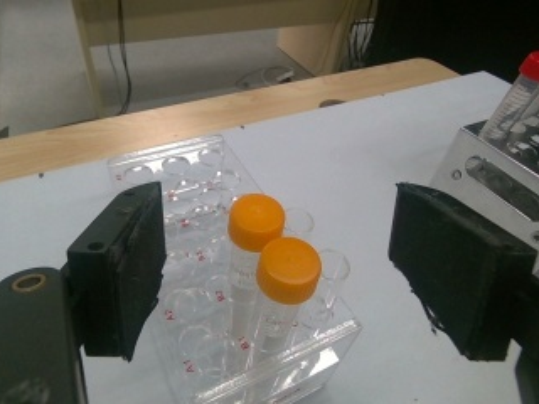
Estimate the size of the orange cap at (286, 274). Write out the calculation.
Actual size ≈ 2.2 cm
Opposite edges: (278, 301), (298, 239)
Size in the image = √((298 − 278)² + (301 − 239)²) = 65 px
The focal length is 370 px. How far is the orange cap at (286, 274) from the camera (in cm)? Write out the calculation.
Distance from the camera = focal length × actual size / size in the image = 370 × 2.2 / 65 = 12.5 cm
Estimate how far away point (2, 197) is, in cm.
29.9
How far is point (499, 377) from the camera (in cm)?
21.7
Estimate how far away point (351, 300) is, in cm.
24.9
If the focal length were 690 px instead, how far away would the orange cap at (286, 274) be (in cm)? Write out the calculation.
Distance from the camera = focal length × actual size / size in the image = 690 × 2.2 / 65 = 23.4 cm
